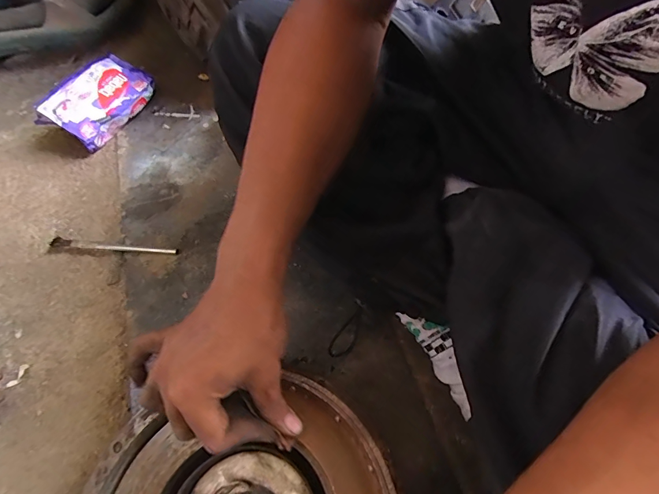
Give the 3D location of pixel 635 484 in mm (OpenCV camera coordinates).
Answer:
(141, 110, 164)

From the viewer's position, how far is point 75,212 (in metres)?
0.544

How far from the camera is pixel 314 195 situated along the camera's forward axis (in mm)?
298

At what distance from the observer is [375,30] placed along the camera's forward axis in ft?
1.008

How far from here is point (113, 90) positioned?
58.8 cm

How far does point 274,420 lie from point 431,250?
0.626 ft

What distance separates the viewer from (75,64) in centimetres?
71.1

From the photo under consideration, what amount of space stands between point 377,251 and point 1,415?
429 mm

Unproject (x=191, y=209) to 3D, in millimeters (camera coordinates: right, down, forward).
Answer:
(-193, -53, 532)

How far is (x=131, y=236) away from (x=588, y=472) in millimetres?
530

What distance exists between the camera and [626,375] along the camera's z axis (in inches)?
7.84

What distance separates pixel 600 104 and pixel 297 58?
20.8 centimetres

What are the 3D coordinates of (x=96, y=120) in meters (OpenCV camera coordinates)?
(-0.344, -0.188, 0.569)

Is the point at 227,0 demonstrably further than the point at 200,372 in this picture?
Yes

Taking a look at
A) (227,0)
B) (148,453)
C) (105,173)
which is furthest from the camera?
(105,173)

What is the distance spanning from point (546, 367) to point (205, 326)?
23.8 centimetres

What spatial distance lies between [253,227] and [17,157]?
55.0 centimetres

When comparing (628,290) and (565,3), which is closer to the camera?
(565,3)

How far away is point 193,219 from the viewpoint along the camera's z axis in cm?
52.2

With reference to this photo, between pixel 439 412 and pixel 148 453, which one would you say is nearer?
pixel 148 453

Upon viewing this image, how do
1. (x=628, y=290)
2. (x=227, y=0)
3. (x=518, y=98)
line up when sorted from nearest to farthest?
(x=628, y=290)
(x=518, y=98)
(x=227, y=0)

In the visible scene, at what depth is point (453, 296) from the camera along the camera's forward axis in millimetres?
302

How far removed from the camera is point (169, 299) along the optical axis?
1.525 ft
